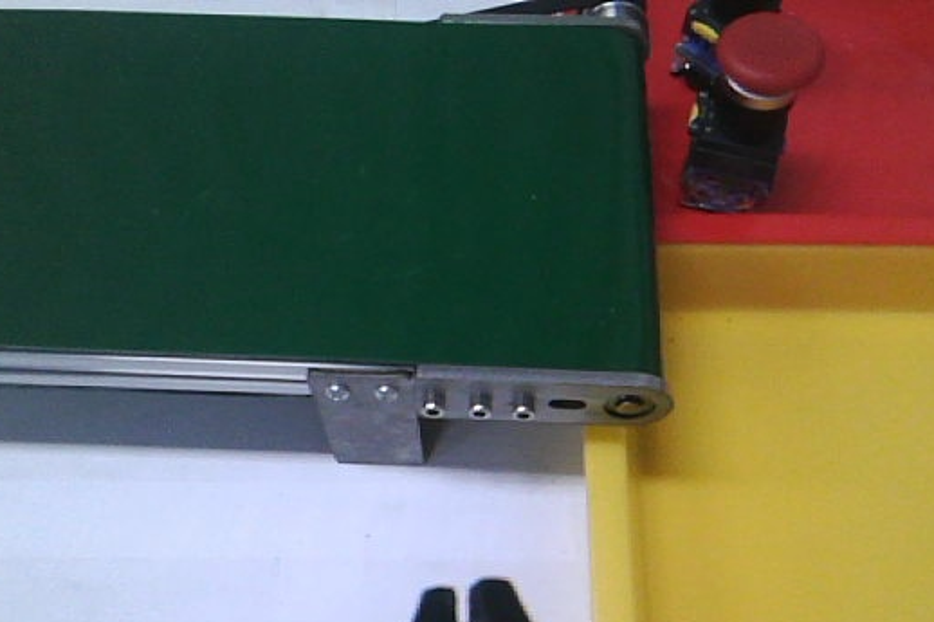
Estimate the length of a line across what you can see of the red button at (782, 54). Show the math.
Physical size ~ 3.7 cm
Edge pixels: (716, 54), (823, 54)
Size in the image = 823 - 716 = 107 px
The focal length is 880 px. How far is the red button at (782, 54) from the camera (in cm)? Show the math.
Depth = focal length * physical size / size in the image = 880 * 3.7 / 107 = 30.4 cm
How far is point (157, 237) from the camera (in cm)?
30.3
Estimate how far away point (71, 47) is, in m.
0.34
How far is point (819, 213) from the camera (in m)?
0.39
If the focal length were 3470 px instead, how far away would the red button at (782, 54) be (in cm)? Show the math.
Depth = focal length * physical size / size in the image = 3470 * 3.7 / 107 = 120.0 cm
